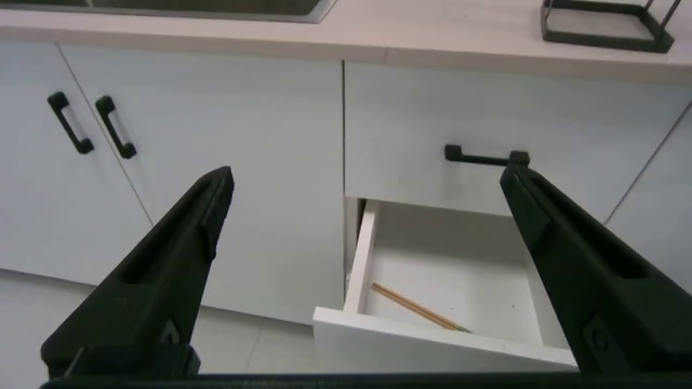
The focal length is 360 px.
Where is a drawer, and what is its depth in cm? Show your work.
Location: (589, 125)
Opposite edges: (345, 133), (651, 154)
Apparent size = √((651 - 345)² + (154 - 133)²) = 307 px
True size ≈ 37.2 cm
Distance from the camera = focal length · true size / apparent size = 360 · 37.2 / 307 = 43.6 cm
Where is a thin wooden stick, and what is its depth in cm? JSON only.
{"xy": [397, 300], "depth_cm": 61.4}
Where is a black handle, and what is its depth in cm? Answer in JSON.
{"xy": [104, 104], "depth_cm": 50.2}
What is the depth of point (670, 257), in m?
0.523
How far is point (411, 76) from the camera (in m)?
0.408
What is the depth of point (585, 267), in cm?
8.6
